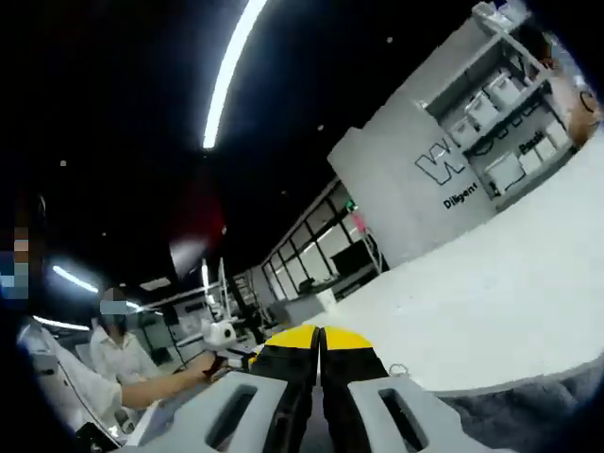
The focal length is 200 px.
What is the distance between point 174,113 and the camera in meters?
1.35

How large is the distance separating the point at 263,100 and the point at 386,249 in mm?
2519

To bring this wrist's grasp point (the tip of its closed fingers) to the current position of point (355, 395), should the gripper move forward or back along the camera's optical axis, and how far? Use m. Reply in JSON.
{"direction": "back", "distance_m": 0.080}

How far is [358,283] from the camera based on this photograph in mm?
2570

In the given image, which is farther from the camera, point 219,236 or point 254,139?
point 254,139

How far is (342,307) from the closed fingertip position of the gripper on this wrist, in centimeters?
69.6

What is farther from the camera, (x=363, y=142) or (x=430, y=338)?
(x=363, y=142)

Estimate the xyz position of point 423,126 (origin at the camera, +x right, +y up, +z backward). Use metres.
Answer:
(1.433, 1.439, -2.055)

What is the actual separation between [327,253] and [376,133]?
3007 millimetres

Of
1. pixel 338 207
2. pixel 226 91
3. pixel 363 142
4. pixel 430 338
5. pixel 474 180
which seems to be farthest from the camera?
pixel 338 207

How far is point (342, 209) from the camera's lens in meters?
4.16

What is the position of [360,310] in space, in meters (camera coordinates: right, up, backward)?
(0.143, -0.226, -0.570)

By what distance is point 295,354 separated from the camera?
0.243ft

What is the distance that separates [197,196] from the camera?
807mm

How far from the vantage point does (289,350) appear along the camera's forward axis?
0.251 feet

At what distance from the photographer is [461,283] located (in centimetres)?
30.4

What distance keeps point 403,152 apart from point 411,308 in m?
2.62

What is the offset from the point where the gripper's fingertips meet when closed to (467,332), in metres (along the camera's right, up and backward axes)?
(0.168, -0.058, -0.034)

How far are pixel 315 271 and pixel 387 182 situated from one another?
130.84 inches

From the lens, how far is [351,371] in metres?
0.06

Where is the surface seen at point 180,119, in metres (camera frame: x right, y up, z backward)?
(-1.396, 1.221, -1.467)

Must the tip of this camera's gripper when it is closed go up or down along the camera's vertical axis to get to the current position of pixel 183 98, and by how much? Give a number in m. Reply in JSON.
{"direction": "up", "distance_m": 1.396}

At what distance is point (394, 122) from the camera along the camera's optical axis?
7.675 ft

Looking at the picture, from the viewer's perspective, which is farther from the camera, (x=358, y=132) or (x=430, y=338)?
(x=358, y=132)

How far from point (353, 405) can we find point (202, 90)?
2241 mm

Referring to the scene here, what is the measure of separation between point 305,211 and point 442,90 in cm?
405.6

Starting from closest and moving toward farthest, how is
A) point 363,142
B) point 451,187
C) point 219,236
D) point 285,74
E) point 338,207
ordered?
point 219,236 → point 285,74 → point 451,187 → point 363,142 → point 338,207
